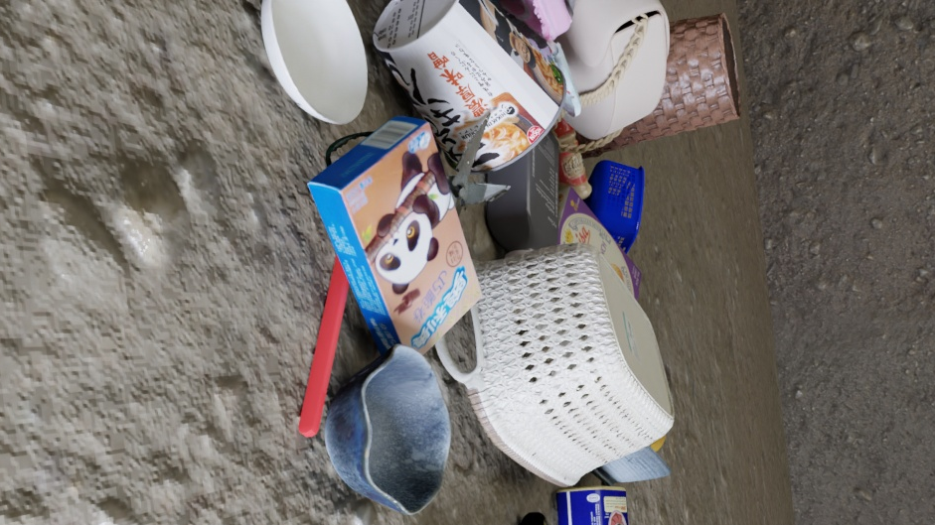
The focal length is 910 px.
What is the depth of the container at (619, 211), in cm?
109.6
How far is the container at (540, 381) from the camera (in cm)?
82.9
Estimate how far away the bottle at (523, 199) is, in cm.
90.1
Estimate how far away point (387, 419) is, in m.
0.579
